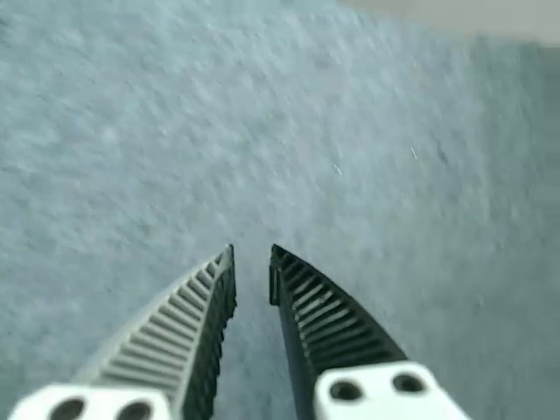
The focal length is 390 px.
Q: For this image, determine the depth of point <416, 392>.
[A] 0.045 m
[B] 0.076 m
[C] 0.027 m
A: B
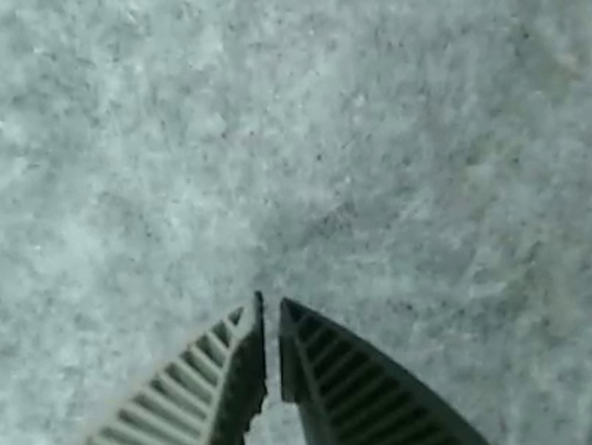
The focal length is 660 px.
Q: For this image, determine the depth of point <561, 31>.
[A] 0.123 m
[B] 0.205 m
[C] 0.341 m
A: A
